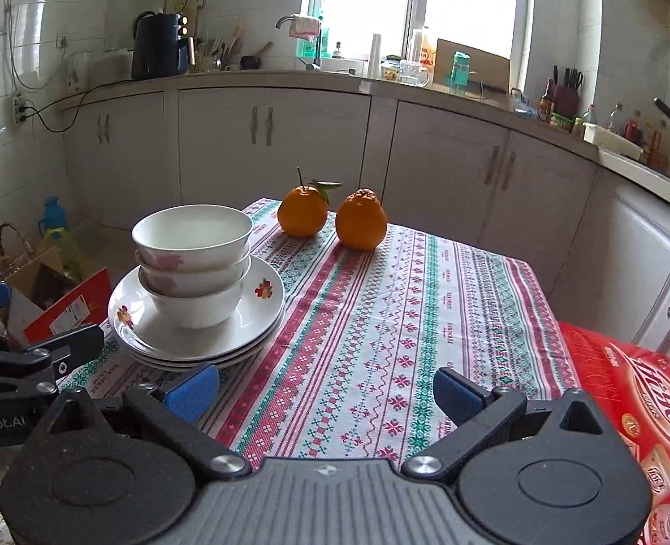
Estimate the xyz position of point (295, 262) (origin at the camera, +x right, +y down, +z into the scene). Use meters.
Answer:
(-0.056, -0.014, 0.465)

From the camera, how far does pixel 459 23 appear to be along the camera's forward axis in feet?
3.907

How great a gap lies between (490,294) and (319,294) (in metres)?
0.260

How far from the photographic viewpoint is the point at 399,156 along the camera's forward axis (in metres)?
1.053

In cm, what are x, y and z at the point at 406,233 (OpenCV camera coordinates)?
(13.0, -7.3, 60.0)

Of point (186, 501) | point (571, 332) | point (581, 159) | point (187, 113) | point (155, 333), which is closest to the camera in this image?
point (186, 501)

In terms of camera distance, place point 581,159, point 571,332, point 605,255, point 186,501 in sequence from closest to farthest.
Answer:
point 186,501 → point 571,332 → point 605,255 → point 581,159

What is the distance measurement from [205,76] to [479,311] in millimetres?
1172

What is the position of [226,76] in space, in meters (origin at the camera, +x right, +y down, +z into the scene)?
(-0.376, -0.699, 0.994)

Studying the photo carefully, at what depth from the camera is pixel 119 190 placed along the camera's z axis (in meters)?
1.336

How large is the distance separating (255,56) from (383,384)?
5.277 ft

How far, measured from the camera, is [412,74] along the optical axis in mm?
1020

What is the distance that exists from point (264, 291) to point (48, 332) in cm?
66.2

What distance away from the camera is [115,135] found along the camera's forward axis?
3.905ft

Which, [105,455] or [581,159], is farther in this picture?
[581,159]

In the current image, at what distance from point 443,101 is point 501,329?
802mm

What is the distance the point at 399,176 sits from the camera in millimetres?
1086

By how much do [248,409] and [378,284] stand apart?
9.85 inches

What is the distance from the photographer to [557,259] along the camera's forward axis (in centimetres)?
107.3

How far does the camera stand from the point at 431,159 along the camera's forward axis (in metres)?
1.032

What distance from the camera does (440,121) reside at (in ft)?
3.158

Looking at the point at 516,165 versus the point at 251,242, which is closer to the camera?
the point at 251,242

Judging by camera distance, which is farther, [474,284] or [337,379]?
[474,284]
